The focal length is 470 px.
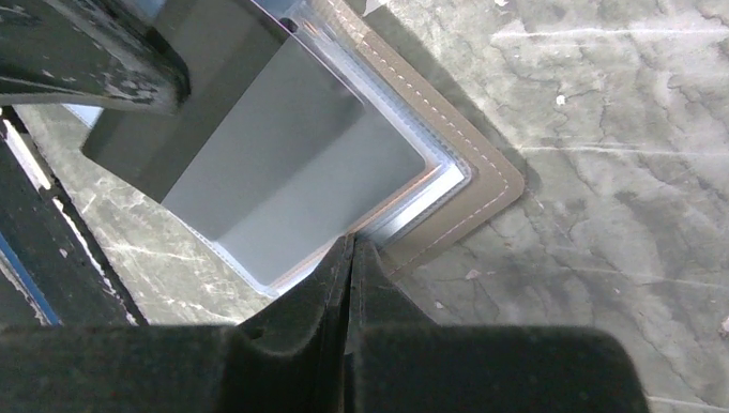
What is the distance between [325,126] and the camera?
0.137 metres

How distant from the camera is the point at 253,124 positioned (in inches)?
5.60

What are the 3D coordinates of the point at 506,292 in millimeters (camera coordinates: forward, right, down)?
(143, 44, 26)

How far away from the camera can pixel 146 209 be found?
0.637ft

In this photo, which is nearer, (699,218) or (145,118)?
(699,218)

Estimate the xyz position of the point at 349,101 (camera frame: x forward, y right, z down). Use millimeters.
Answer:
(132, -4, -30)

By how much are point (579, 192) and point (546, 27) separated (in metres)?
0.044

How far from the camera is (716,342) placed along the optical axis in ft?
0.406

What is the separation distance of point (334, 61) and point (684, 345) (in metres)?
0.125

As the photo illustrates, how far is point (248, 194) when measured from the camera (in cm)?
15.5

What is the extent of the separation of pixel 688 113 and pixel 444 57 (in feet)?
0.196

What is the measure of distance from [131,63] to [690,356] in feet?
0.552

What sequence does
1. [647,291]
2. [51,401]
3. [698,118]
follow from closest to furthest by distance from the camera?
[51,401] → [698,118] → [647,291]

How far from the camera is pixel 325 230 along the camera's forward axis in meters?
0.153

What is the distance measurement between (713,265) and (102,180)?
8.60 inches

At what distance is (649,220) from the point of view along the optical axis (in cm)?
11.8

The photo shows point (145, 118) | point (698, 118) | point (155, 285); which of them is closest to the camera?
point (698, 118)

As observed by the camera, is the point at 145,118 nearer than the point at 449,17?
No

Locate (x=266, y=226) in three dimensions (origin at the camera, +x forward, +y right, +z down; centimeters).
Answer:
(15.9, -3.3, 0.7)

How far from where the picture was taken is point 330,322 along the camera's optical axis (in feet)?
0.269

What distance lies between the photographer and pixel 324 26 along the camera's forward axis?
0.128 meters

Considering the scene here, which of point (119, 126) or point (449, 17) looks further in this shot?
point (119, 126)
